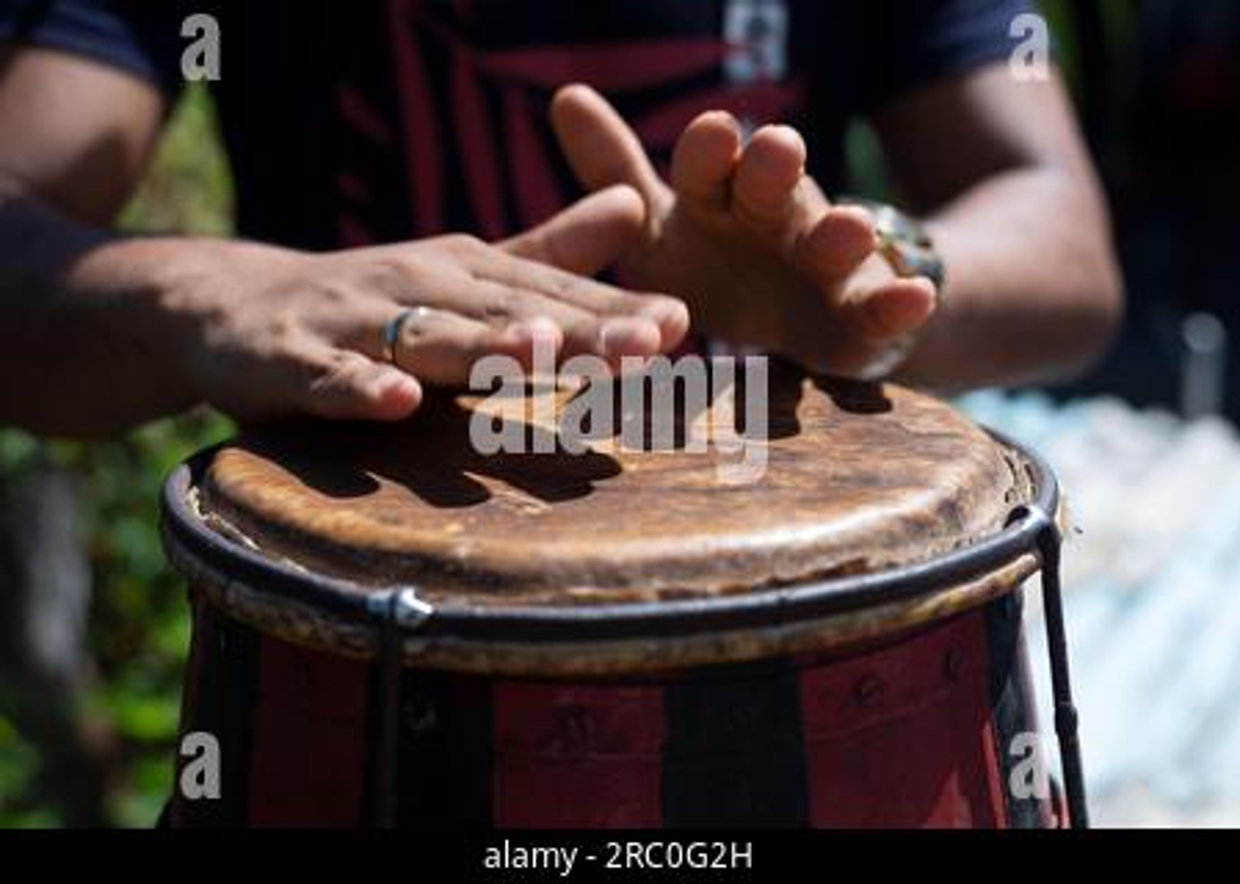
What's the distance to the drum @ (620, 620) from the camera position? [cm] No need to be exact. Approx. 87cm.
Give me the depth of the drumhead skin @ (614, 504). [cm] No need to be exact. Approx. 94cm.
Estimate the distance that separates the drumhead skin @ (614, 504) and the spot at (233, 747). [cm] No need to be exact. Approx. 16cm.
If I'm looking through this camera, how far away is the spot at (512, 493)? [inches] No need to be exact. Approx. 38in.
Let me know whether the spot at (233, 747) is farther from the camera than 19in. Yes.
